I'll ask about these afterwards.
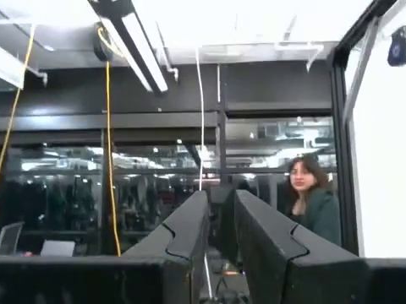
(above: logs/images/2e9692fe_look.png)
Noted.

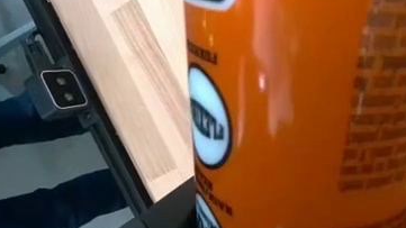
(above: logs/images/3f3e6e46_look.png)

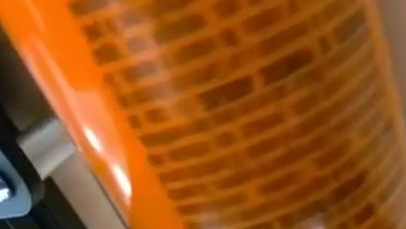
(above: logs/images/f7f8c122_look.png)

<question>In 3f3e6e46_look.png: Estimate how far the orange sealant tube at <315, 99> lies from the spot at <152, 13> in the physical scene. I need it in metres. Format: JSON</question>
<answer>{"result_m": 0.4}</answer>
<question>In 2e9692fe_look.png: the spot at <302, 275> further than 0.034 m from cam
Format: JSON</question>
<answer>{"result": true}</answer>
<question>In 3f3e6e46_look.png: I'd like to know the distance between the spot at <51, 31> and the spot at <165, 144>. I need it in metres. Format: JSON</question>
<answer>{"result_m": 0.2}</answer>
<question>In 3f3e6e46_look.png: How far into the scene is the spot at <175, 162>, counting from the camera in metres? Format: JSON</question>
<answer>{"result_m": 0.4}</answer>
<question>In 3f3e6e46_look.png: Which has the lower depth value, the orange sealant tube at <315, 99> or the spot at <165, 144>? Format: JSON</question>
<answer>{"result": "orange sealant tube at <315, 99>"}</answer>
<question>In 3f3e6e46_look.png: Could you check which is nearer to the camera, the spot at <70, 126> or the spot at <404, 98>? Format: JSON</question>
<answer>{"result": "spot at <404, 98>"}</answer>
